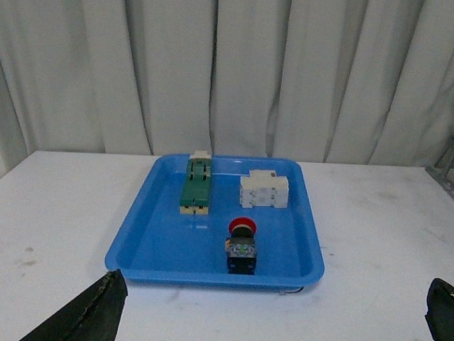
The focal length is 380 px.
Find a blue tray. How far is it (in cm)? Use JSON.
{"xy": [172, 238], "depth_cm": 52.6}
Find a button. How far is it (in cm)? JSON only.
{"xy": [241, 244], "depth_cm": 46.6}
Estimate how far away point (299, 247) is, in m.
0.511
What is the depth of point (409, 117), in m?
0.669
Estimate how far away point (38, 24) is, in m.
0.604
